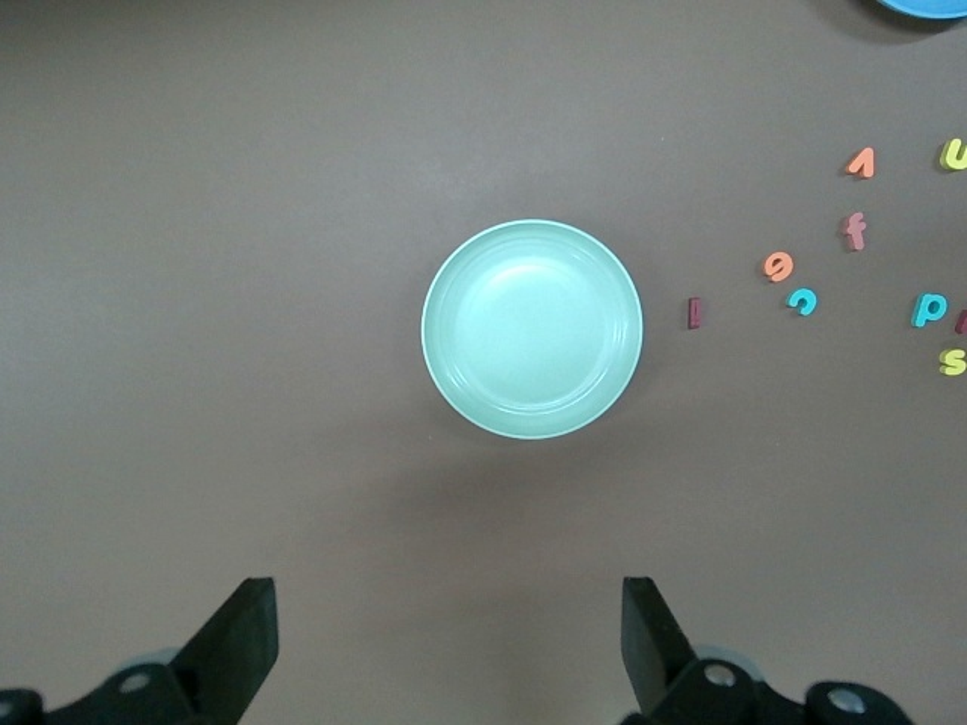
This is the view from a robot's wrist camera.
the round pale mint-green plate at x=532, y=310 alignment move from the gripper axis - 5.0 cm right and 8.3 cm up
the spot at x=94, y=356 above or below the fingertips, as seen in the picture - above
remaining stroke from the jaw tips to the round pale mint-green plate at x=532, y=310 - 38.4 cm
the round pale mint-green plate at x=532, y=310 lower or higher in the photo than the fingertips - higher
